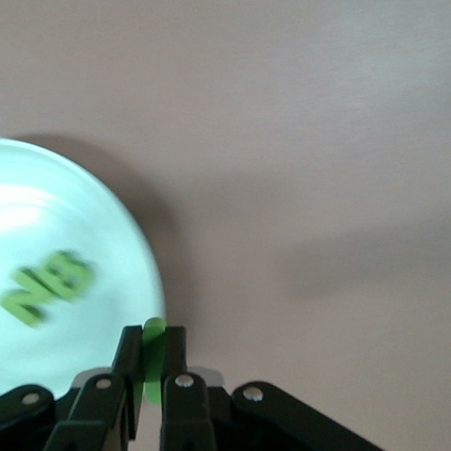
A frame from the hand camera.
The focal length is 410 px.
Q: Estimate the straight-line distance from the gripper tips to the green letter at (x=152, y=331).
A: Approx. 17 millimeters.
